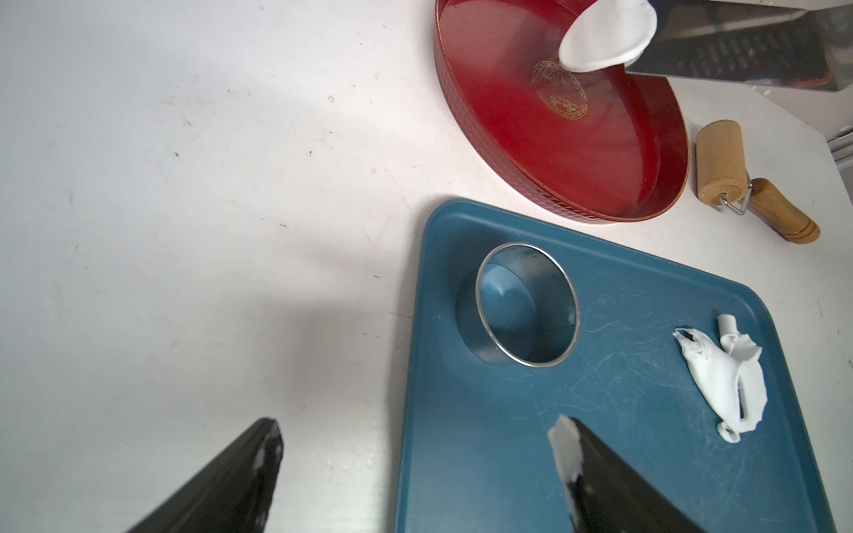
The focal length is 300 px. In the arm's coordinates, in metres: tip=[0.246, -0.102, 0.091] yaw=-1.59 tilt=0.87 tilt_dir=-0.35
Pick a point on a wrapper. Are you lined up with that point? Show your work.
Wrapper: pixel (604, 39)
Where the gripper would land if lowered vertically: (368, 404)
Offset right in the image ≈ 0.136 m
Offset up in the image ≈ 0.221 m
Image right, in the arm's axes = (cos(yaw), sin(yaw)) = (cos(-1.59), sin(-1.59)) = (-0.019, -1.000)
Image up, in the arm's axes = (-sin(yaw), cos(yaw)) = (1.000, -0.019)
Move = offset right · image right + offset up · image up = 0.136 · (-0.019, -1.000) + 0.221 · (1.000, -0.019) = (0.218, -0.140) m
New position = tip + move = (0.246, -0.102) + (0.218, -0.140) = (0.464, -0.242) m
Distance to move = √(0.218² + (-0.140)²) = 0.259 m
Lined up (within 0.02 m)? 0.259 ≥ 0.02, so no
